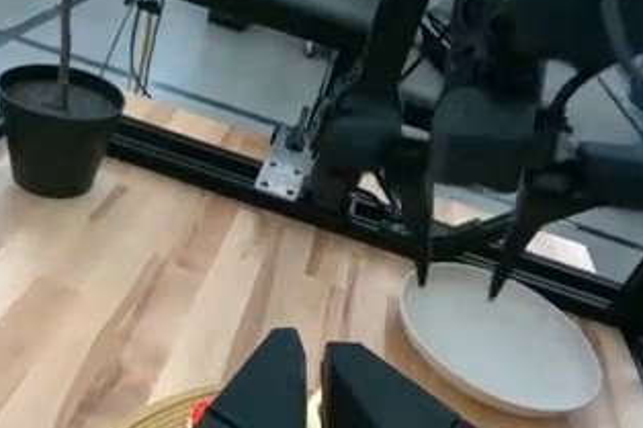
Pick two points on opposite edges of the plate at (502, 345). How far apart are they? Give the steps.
True size ≈ 19.4 cm
Opposite edges: (406, 280), (588, 401)
Size in pixels = √((588 - 406)² + (401 - 280)²) = 219 px
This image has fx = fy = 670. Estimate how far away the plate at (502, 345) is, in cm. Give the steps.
Distance = focal length × true size / size in pixels = 670 × 19.4 / 219 = 59.4 cm
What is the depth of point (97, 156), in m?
0.66
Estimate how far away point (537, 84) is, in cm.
35.7
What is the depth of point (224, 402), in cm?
7.7
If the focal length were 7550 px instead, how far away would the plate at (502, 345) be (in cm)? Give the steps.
Distance = focal length × true size / size in pixels = 7550 × 19.4 / 219 = 668.8 cm
